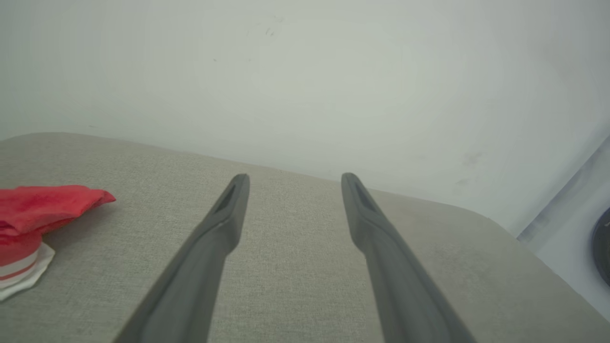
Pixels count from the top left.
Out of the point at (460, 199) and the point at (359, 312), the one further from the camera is the point at (460, 199).
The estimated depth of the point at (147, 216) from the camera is 27.6cm.
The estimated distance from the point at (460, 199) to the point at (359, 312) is 78.0cm.
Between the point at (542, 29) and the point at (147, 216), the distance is 99.4cm.
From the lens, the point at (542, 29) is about 58.7cm away.
